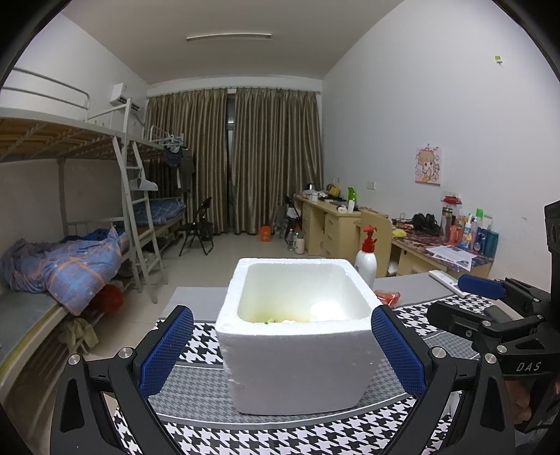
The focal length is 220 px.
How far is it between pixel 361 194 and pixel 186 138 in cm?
303.6

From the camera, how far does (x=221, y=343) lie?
174 mm

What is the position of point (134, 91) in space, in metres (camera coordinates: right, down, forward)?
(-2.534, -2.620, 2.339)

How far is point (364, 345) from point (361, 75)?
3.04 m

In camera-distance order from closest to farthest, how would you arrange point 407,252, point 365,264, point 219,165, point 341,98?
point 365,264
point 407,252
point 341,98
point 219,165

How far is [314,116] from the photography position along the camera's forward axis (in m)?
3.47

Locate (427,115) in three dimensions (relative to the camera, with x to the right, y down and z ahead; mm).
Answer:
(1177, -1033, 1209)

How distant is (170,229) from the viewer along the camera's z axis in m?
3.08

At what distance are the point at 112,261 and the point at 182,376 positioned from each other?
1.24 m

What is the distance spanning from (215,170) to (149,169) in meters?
1.27

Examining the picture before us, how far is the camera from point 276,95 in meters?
3.25

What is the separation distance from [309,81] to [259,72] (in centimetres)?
97.9

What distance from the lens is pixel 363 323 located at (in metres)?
0.18

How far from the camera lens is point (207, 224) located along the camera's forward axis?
315.3 cm

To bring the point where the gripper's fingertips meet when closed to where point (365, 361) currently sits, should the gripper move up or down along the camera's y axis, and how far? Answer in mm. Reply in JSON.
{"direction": "down", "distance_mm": 89}

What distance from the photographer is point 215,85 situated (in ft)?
9.96

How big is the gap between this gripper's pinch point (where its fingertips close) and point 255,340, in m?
0.07

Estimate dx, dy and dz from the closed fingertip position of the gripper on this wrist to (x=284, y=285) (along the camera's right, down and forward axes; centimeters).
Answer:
(0.5, 3.0, 20.3)

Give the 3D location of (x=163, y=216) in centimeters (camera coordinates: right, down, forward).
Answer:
(-170.0, -38.8, 275.6)

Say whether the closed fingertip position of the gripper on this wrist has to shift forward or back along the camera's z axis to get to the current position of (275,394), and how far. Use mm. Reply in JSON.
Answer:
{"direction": "forward", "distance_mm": 70}

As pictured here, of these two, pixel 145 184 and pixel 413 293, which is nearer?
pixel 413 293

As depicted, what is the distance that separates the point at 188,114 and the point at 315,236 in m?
3.07

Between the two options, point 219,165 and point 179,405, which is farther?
point 219,165

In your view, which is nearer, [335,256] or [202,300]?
[202,300]

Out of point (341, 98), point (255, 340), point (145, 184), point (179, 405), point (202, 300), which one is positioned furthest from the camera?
point (341, 98)

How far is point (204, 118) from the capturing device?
3.17 meters

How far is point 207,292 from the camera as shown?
0.53 m
